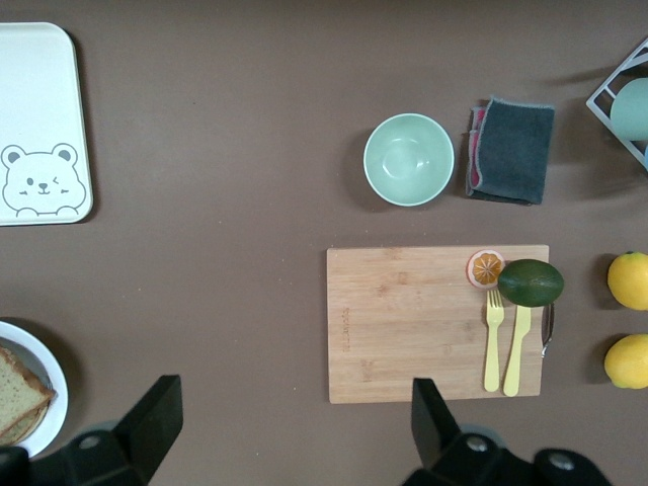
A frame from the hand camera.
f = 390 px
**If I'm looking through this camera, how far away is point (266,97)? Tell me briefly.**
Approximately 0.547 m.

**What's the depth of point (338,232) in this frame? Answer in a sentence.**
Its depth is about 0.575 m.

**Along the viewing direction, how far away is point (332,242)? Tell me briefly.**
Roughly 0.577 m from the viewpoint.

